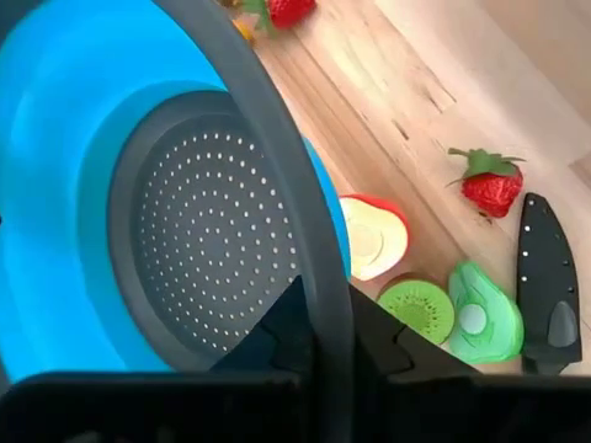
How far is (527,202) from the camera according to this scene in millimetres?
237

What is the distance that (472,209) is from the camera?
0.26 m

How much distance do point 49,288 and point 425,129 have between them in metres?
0.24

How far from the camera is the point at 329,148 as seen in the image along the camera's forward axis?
29.5 cm

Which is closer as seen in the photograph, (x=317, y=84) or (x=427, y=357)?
(x=427, y=357)

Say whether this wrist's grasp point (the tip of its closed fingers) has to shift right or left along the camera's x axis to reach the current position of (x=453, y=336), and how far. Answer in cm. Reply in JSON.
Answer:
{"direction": "right", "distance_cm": 9.0}

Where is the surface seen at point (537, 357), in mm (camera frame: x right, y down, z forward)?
(139, 79, 233)

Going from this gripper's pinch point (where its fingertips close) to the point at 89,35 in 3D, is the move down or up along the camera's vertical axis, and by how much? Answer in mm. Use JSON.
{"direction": "up", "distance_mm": 84}

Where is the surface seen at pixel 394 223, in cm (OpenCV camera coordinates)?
(6.0, 0.1, 24.5)

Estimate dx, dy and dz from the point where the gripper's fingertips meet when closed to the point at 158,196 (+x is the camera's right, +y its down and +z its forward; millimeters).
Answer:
(-68, -30, 67)

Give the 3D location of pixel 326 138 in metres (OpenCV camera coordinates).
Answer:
(0.023, -0.061, 0.295)

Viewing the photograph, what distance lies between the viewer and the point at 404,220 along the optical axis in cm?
24.5

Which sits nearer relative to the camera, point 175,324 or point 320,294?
point 320,294

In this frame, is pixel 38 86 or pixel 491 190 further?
pixel 491 190

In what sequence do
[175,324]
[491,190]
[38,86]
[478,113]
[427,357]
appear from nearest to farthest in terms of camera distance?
1. [427,357]
2. [38,86]
3. [175,324]
4. [491,190]
5. [478,113]

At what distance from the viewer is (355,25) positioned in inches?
11.07

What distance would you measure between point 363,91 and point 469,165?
9.1 centimetres

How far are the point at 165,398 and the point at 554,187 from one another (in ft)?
0.87

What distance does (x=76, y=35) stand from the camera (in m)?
0.14

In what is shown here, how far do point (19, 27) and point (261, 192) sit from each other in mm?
104

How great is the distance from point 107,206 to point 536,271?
239 millimetres

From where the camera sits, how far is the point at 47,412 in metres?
0.03

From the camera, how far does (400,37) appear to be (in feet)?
0.89

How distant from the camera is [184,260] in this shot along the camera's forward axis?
17.6cm

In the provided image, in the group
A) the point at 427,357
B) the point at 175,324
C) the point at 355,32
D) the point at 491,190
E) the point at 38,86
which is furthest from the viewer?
the point at 355,32

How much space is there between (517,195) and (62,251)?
258 millimetres

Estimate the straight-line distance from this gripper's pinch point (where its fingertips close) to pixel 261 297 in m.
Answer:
0.05
